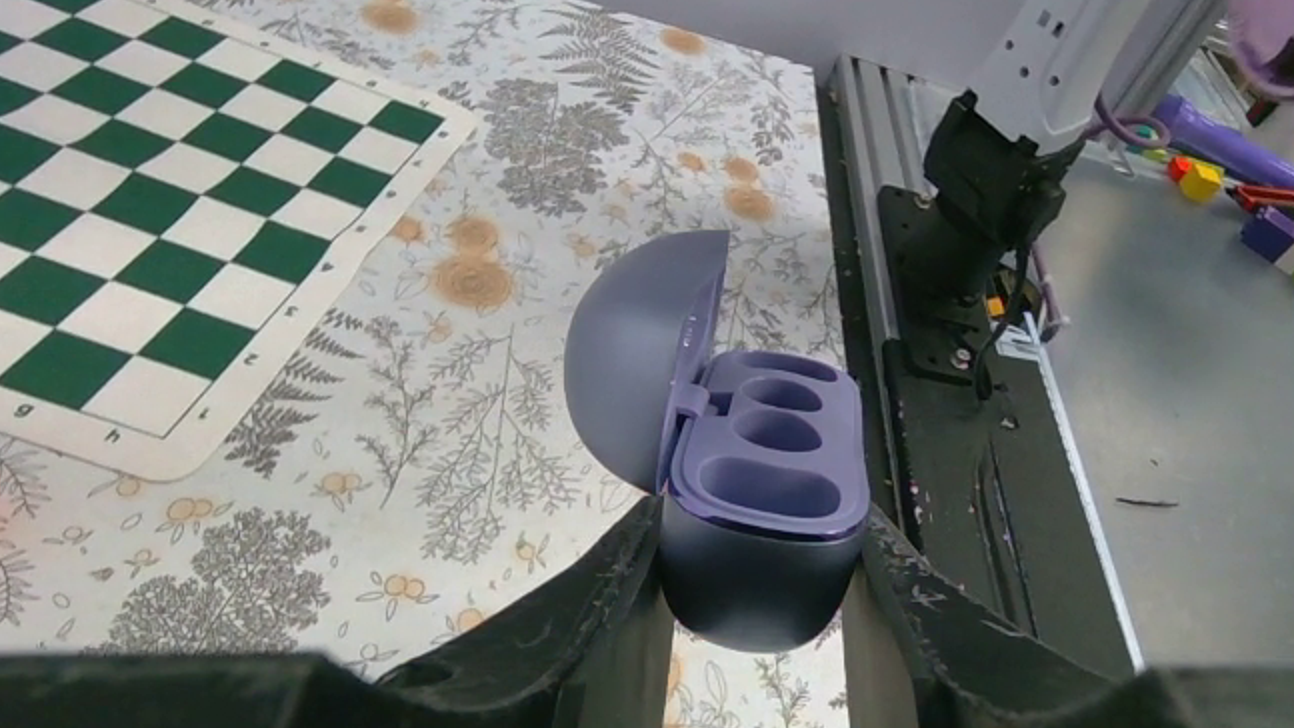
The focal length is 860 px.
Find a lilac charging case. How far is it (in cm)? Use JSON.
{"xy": [731, 431], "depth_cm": 11.3}
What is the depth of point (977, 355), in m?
0.591
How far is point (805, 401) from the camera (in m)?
0.130
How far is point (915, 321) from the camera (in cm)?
59.2
